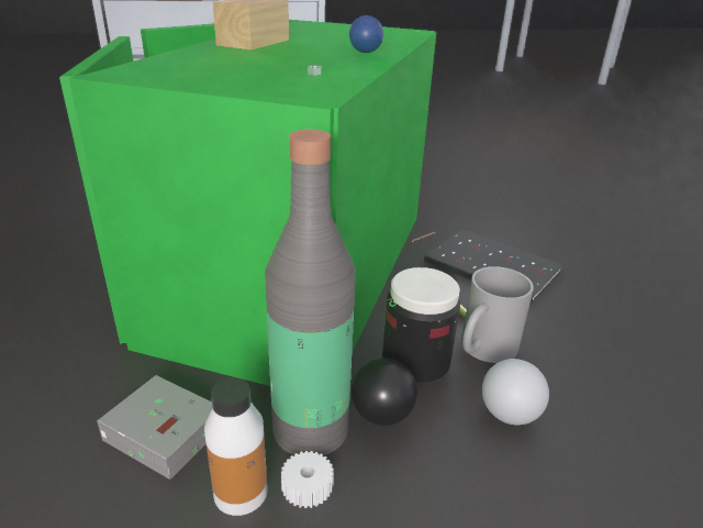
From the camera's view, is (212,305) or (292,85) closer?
(292,85)

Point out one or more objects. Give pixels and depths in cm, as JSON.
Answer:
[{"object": "ball", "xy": [366, 34], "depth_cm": 62.5}, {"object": "jar", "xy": [422, 321], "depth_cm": 56.8}, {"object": "box", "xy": [158, 426], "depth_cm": 51.3}, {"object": "book", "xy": [488, 253], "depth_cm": 85.9}]

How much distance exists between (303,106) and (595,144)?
1.17 metres

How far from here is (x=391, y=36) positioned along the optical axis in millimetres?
770

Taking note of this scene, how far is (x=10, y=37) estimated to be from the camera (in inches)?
94.06

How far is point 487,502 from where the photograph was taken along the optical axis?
0.49 meters

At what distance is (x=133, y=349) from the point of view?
644mm

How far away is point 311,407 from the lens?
0.49 metres

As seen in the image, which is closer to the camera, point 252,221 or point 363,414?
point 252,221

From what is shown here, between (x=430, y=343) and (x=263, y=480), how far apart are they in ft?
0.72

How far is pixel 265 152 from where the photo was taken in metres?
0.47

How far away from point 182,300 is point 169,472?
0.17 m

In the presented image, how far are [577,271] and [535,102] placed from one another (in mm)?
1062

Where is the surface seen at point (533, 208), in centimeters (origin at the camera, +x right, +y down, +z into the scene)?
(34.4, -10.5, 103.8)

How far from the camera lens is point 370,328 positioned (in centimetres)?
70.0

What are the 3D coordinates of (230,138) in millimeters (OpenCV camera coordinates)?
(-104, -108, 470)

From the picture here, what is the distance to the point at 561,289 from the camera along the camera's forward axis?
795 mm

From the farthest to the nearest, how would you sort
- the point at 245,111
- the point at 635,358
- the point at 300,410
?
the point at 635,358 → the point at 300,410 → the point at 245,111
